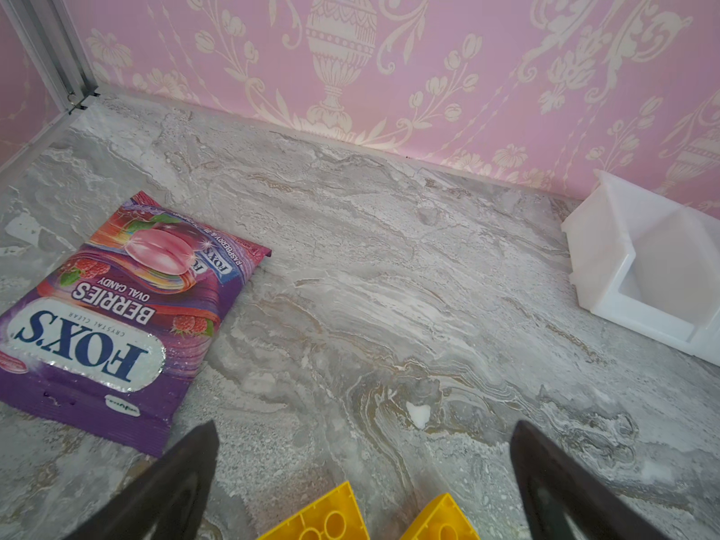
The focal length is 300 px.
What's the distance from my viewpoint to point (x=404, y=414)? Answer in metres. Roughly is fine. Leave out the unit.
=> 0.25
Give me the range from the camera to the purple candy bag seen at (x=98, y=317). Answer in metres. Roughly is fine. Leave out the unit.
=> 0.20
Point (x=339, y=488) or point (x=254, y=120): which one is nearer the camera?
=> point (x=339, y=488)
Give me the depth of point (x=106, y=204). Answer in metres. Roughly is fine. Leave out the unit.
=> 0.29
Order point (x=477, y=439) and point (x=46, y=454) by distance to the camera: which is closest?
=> point (x=46, y=454)
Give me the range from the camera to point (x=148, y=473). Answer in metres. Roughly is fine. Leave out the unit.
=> 0.07
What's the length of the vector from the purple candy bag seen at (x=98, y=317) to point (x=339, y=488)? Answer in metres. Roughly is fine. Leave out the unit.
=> 0.19
